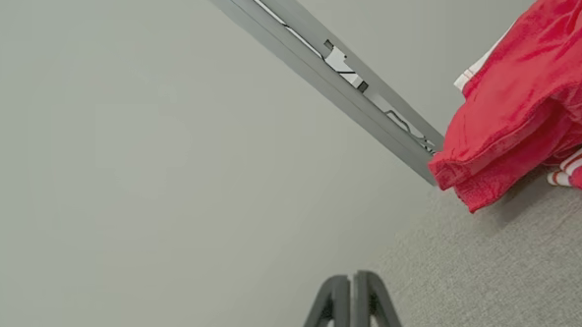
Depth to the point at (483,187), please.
About 28.0 cm from the camera.

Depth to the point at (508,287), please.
About 24.6 cm from the camera.

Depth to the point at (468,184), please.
About 28.6 cm from the camera.

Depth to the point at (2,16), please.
About 71.7 cm from the camera.

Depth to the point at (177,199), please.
About 79.3 cm from the camera.

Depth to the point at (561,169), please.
About 26.1 cm from the camera.

